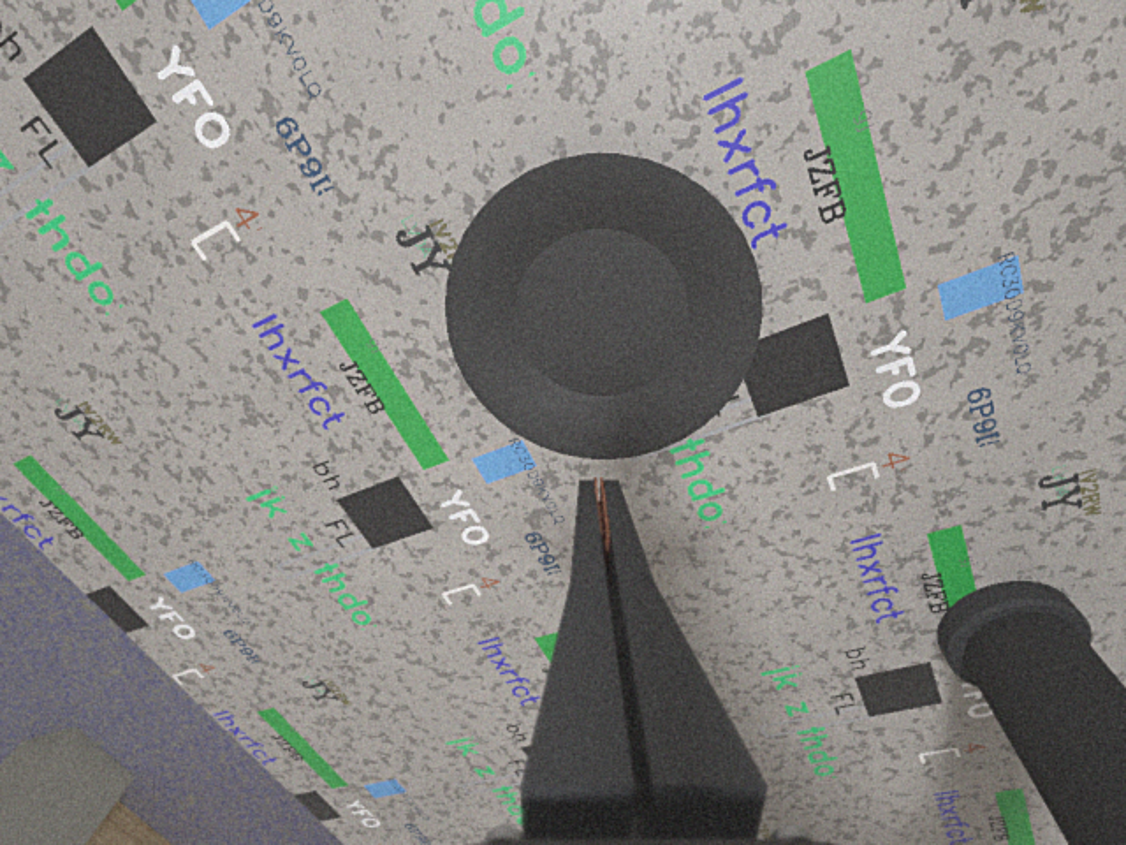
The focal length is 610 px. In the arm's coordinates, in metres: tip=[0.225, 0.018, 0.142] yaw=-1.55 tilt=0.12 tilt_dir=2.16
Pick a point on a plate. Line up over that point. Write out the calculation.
Plate: at (604, 307)
Where the gripper would land: (615, 298)
Offset right in the picture ≈ -0.006 m
Offset up in the picture ≈ -0.006 m
Picture right, in the arm's axes = (cos(yaw), sin(yaw)) = (cos(-1.55), sin(-1.55)) = (0.021, -1.000)
Picture up, in the arm's axes = (-sin(yaw), cos(yaw)) = (1.000, 0.021)
Move = offset right · picture right + offset up · picture up = -0.006 · (0.021, -1.000) + (-0.006) · (1.000, 0.021) = (-0.006, 0.006) m
New position = tip + move = (0.225, 0.018) + (-0.006, 0.006) = (0.219, 0.024) m
Distance to move = √((-0.006)² + 0.006²) = 0.008 m
Lined up to begin with (within 0.02 m)? 0.008 < 0.02, so yes
